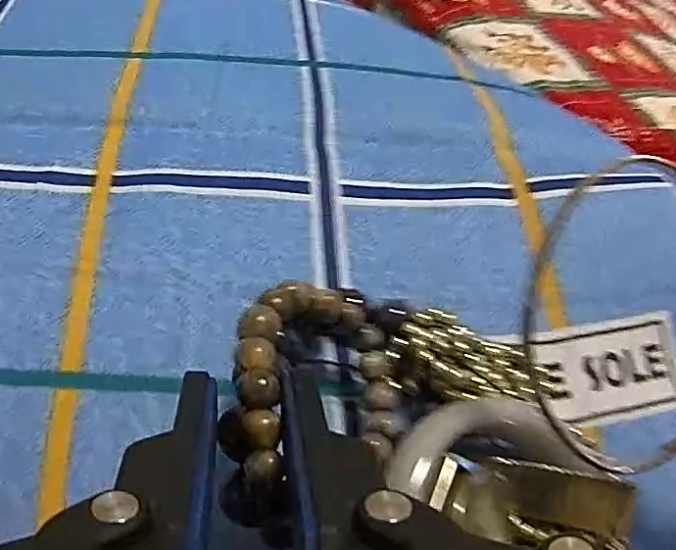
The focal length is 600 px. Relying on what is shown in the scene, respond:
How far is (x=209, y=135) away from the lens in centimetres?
22.3

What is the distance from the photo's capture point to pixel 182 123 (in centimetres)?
22.4

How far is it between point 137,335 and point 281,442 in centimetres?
6.9

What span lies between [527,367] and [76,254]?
149 mm

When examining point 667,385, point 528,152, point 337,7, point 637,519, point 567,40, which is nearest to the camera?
point 637,519

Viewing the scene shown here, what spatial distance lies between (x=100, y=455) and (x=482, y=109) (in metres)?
0.214

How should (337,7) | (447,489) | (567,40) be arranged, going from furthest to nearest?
(567,40), (337,7), (447,489)

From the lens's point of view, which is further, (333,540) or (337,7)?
(337,7)

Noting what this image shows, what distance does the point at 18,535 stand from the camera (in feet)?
0.402

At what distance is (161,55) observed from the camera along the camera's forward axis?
248 mm

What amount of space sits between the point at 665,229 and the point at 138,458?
0.219m

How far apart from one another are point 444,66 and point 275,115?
104 mm

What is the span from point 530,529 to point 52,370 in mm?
133

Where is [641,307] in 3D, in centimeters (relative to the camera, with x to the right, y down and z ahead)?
(11.6, 1.4, 20.9)

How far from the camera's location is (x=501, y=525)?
5.22 inches

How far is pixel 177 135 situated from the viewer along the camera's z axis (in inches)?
8.62

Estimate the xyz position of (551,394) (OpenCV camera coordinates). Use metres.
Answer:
(0.071, 0.040, 0.189)

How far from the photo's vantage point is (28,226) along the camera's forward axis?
0.179 metres

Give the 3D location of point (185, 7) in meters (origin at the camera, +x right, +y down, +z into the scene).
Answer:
(-0.075, -0.136, 0.278)

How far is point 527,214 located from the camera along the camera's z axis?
0.228m

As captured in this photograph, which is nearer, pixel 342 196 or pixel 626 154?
pixel 342 196

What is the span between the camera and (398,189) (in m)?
0.227

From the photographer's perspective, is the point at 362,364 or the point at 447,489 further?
the point at 362,364
